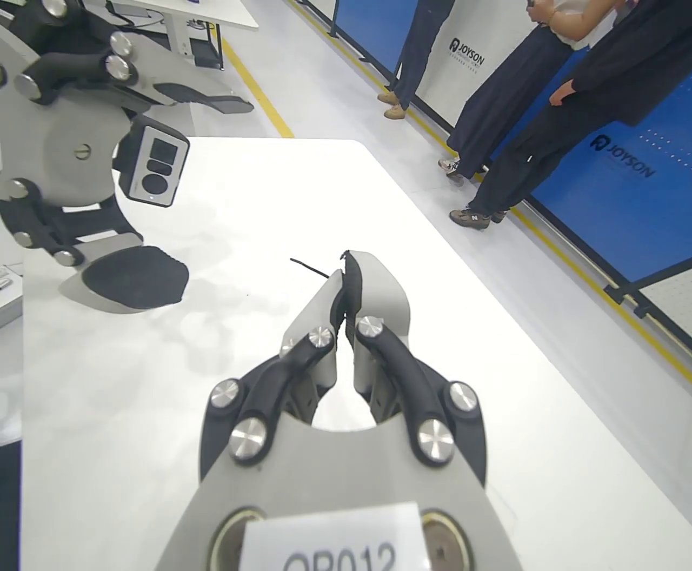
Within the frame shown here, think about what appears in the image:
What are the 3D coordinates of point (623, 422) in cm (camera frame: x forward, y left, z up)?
(118.2, -131.8, -72.0)

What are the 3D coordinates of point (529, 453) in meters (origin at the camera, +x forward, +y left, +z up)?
(0.308, -0.224, -0.226)

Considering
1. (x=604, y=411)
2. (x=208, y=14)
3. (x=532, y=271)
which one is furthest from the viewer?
(x=532, y=271)

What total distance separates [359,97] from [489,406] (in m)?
2.747

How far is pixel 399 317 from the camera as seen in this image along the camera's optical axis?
97 mm

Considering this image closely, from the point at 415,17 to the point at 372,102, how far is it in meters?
0.642

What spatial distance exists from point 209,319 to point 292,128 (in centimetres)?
188.0

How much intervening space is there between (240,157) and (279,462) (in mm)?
503

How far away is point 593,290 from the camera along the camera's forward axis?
1.691 meters

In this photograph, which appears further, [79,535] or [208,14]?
[208,14]

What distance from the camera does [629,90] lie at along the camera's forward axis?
97.2 cm

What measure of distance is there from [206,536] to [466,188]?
7.485 feet

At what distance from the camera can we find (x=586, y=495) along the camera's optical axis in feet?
0.977

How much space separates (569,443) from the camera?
1.082 ft

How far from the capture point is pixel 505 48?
1.833m

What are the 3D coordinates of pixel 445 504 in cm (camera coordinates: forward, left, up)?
(4.8, -1.8, -4.5)

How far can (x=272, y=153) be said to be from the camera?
47.7cm

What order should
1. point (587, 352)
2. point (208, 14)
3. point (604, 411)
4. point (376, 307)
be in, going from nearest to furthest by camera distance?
1. point (376, 307)
2. point (208, 14)
3. point (604, 411)
4. point (587, 352)

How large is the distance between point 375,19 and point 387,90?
73.5 cm

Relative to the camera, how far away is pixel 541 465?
0.996 feet

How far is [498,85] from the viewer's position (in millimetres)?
1497

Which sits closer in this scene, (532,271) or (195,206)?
(195,206)

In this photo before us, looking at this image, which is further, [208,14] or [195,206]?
[208,14]
